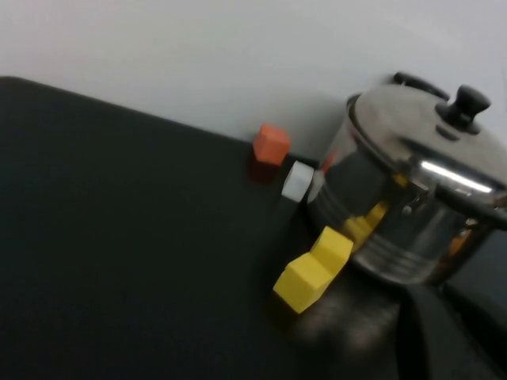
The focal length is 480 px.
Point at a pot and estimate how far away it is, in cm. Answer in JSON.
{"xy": [409, 182], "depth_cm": 49.5}
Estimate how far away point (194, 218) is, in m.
0.528
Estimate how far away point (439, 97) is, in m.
0.672
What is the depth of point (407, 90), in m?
0.612
